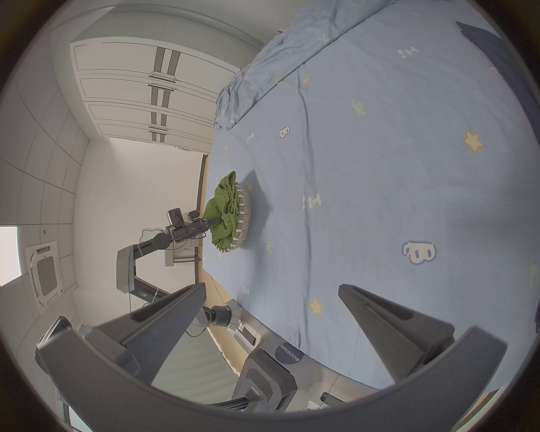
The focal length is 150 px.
Input: Less than 20 centimeters between the lens and point x=322, y=202?
Output: No.
Input: Less than 8.2 centimeters between the lens and point x=386, y=218?
Output: No.
Input: Less than 48 centimeters between the lens and point x=168, y=111?
Output: No.
Input: Less than 50 centimeters between the lens and point x=293, y=211?
Output: Yes.
